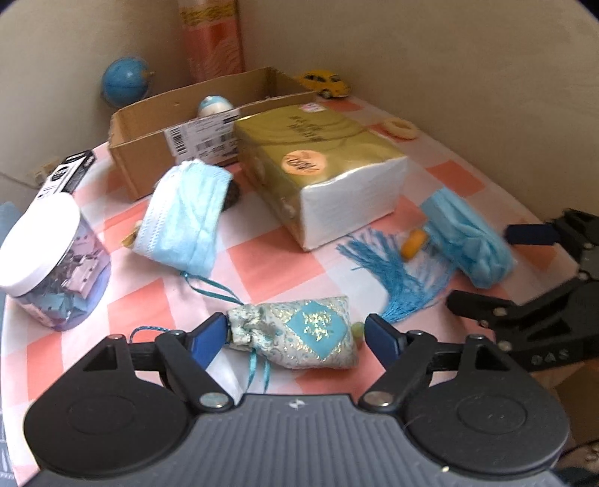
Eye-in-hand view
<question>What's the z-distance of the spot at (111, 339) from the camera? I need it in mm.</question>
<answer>83 millimeters</answer>
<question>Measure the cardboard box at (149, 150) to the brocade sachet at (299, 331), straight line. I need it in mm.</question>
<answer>217 millimeters</answer>
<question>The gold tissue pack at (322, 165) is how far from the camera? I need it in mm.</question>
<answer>178 millimeters</answer>
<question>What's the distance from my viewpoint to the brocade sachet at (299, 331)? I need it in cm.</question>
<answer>13.7 centimeters</answer>
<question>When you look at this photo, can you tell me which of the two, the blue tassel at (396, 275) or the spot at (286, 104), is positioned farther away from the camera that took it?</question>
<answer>The spot at (286, 104)</answer>
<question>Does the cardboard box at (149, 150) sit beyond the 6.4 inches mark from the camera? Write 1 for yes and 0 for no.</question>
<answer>1</answer>
